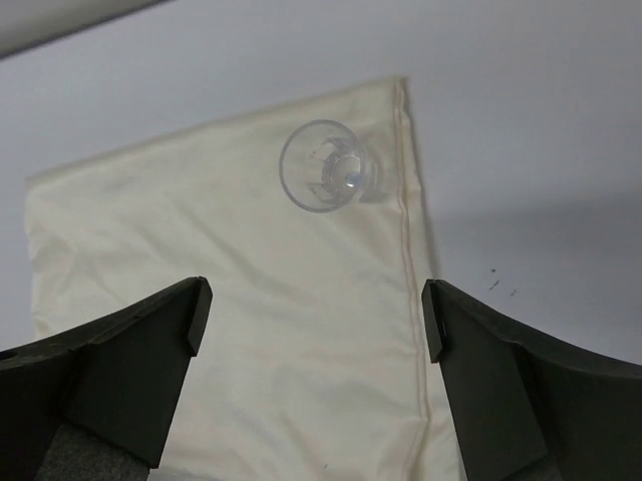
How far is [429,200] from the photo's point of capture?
31.1 cm

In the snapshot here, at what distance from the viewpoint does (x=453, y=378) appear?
121 mm

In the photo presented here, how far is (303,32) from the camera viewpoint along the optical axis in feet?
1.112

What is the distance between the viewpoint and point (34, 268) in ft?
1.595

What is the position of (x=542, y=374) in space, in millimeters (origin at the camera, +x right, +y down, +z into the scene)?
(38, 25, 70)

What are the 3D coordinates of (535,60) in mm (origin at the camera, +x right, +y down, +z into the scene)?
(147, -127, 279)

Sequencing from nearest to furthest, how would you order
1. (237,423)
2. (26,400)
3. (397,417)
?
(26,400), (397,417), (237,423)

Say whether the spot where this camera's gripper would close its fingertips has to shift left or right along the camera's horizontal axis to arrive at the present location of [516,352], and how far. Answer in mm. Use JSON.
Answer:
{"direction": "right", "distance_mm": 44}

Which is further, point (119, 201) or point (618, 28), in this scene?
point (119, 201)

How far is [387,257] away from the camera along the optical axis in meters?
0.325

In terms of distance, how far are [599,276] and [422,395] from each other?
6.28 inches

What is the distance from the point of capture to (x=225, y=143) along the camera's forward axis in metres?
0.373

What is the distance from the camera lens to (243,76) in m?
0.363

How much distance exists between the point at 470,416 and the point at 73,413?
3.72 inches

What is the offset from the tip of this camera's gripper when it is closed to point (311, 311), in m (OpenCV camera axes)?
(-0.011, 0.047, 0.203)

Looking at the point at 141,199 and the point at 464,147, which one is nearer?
the point at 464,147

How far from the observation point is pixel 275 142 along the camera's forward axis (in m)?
0.354

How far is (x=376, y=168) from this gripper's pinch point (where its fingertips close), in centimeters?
19.5

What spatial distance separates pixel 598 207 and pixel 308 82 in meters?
0.245

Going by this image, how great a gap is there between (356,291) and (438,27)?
0.219 metres

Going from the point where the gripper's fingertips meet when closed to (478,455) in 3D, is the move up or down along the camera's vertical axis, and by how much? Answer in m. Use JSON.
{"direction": "down", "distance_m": 0.037}

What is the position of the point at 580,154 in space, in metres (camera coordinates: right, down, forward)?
(0.175, -0.058, 0.273)

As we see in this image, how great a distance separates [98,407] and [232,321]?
304 mm

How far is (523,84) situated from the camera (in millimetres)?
283

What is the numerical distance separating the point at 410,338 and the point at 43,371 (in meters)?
0.285

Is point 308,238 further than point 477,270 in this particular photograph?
Yes

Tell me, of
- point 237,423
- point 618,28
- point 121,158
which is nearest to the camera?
point 618,28
